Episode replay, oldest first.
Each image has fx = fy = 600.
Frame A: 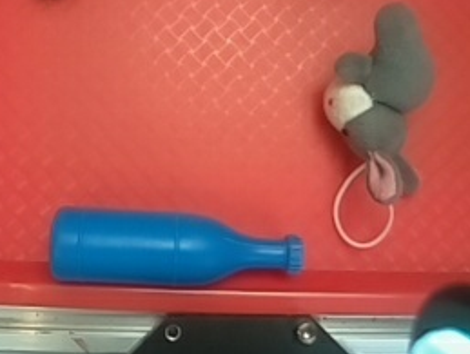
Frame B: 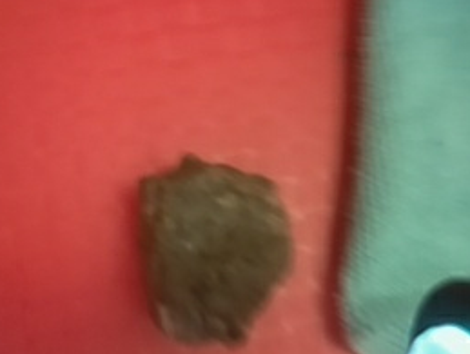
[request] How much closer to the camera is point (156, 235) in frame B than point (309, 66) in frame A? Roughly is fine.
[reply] 156 millimeters.
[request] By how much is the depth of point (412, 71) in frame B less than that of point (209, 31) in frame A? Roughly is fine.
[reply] 151 millimeters.
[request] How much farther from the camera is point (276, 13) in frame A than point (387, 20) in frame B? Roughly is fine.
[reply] 155 millimeters.
